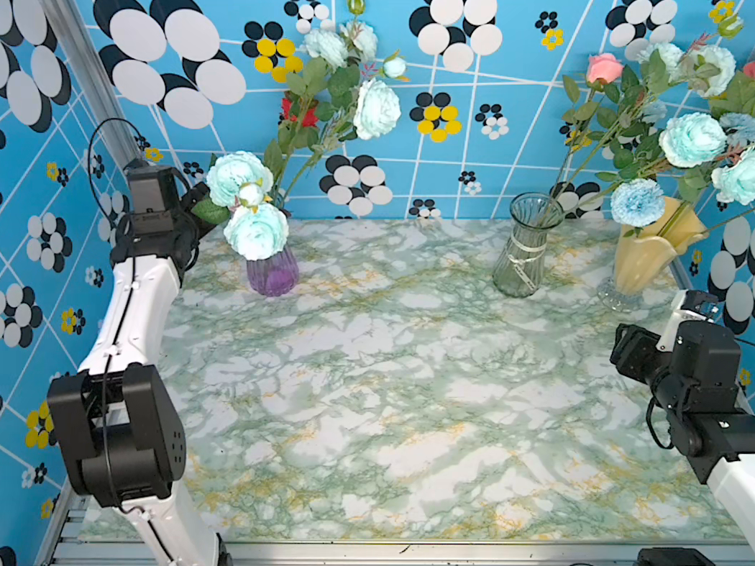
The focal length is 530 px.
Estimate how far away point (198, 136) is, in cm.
107.8
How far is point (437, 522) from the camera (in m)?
0.829
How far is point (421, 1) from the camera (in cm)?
88.2
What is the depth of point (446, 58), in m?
0.955
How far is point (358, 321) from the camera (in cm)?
107.4
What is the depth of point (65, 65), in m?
0.906
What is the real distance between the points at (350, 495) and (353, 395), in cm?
17.7
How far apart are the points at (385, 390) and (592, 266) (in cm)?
54.5
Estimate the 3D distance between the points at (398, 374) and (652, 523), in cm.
46.9
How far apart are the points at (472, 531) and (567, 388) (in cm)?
31.4
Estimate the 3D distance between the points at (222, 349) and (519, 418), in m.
0.571
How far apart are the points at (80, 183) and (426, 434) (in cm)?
74.7
